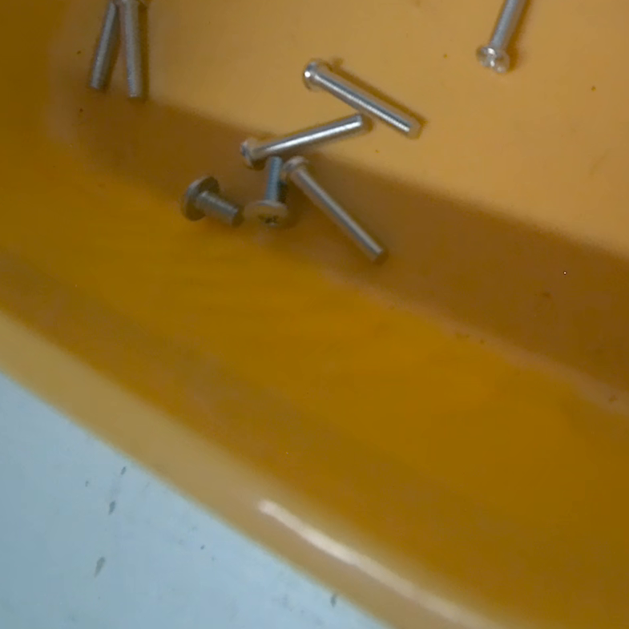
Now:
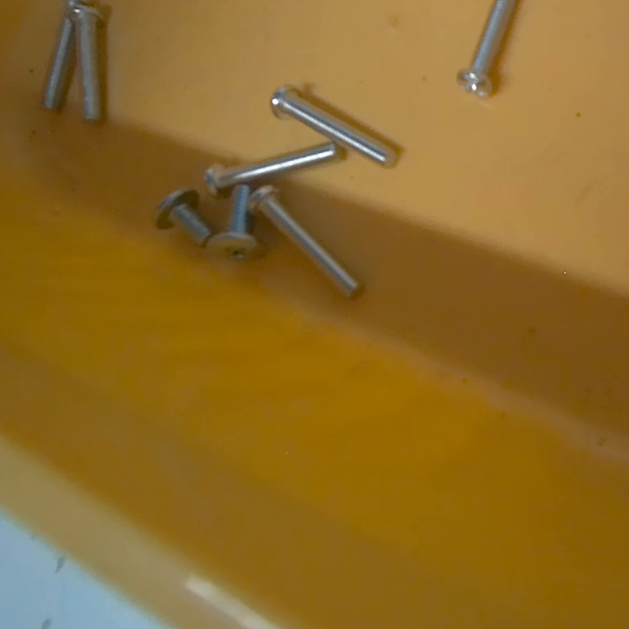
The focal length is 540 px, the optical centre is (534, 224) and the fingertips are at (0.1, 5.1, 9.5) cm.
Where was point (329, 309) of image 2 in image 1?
[356, 274]
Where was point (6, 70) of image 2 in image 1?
[55, 52]
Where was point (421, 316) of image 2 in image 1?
[447, 276]
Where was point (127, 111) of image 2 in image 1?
[166, 90]
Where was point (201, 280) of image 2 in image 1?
[237, 247]
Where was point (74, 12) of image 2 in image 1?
out of view
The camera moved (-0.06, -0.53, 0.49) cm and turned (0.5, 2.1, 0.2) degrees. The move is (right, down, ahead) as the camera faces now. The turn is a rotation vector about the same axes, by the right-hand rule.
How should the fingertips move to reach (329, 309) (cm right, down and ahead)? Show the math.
Match in image 1: (356, 274)
Lens distortion: small, but non-square pixels can throw off triangulation
Estimated depth ~ 11.8 cm
Right of the camera ~ -4.5 cm
Down from the camera ~ 1.7 cm
Offset = (right, down, depth) - fingertips = (-4.5, 1.7, 11.8) - (0.1, 5.1, 9.5) = (-4.6, -3.4, 2.3) cm
Would closing now pinch that exact spot? no
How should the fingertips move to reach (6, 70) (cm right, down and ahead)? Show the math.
Match in image 1: (55, 52)
Lens distortion: small, but non-square pixels can throw off triangulation
Estimated depth ~ 15.0 cm
Right of the camera ~ -14.8 cm
Down from the camera ~ -4.0 cm
Offset = (right, down, depth) - fingertips = (-14.8, -4.0, 15.0) - (0.1, 5.1, 9.5) = (-14.9, -9.1, 5.5) cm
Would closing now pinch that exact spot? no
